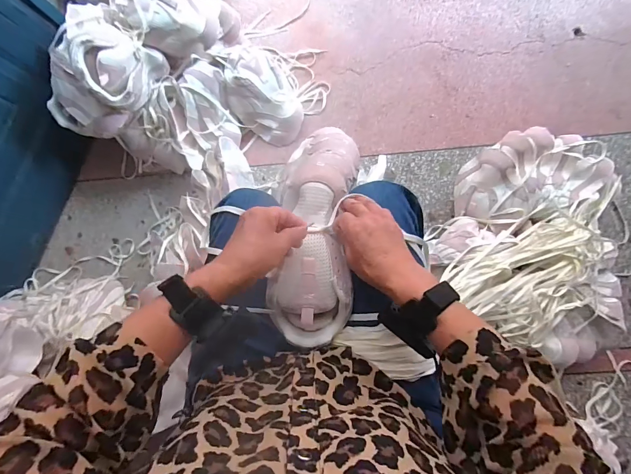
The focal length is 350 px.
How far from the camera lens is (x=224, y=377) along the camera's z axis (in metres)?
0.449

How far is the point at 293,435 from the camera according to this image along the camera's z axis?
285 millimetres

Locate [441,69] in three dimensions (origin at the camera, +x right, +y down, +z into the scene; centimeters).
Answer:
(36.6, -48.7, 101.5)

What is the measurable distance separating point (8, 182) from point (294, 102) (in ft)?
2.425

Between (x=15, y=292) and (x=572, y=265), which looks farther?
(x=15, y=292)

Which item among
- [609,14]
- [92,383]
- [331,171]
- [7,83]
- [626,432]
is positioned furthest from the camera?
[609,14]

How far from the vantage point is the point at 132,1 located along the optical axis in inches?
30.58

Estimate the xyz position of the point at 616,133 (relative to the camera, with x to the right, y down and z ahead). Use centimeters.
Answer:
(88.0, -30.3, 102.0)

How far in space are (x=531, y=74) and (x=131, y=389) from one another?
4.069 ft

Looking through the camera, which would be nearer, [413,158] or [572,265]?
[572,265]

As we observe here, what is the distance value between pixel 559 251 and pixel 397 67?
2.138 feet

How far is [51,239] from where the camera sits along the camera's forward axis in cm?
101.7

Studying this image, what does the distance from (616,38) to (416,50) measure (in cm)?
62.3

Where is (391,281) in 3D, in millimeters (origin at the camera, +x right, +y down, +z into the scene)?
(81, 47, 371)

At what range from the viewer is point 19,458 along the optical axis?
243mm

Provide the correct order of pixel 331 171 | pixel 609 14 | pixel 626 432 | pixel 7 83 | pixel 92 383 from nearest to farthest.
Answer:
pixel 92 383
pixel 331 171
pixel 7 83
pixel 626 432
pixel 609 14

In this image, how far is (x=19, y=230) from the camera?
91.9 cm

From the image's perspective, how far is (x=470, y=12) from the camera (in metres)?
1.063

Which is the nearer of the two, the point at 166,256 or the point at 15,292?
the point at 166,256

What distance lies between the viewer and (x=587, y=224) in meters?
0.813

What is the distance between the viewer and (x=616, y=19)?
3.577 feet

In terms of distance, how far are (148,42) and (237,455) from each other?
93.0 centimetres

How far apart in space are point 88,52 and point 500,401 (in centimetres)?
92.4
